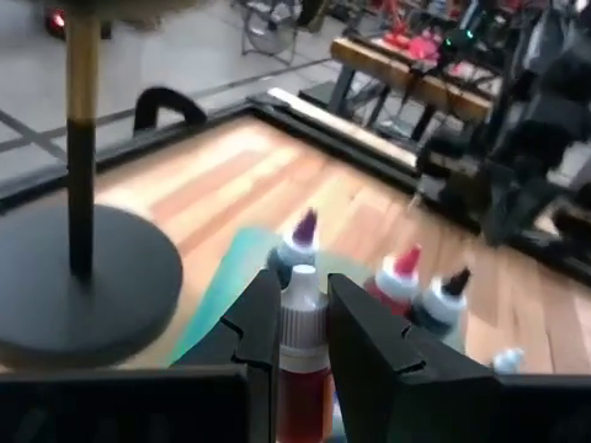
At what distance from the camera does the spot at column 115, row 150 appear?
0.436m

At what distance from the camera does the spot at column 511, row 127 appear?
0.413m

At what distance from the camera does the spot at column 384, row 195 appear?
0.605m

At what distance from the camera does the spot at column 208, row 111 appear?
0.602m

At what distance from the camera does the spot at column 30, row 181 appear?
0.347m

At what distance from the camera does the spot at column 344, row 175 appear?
0.616m

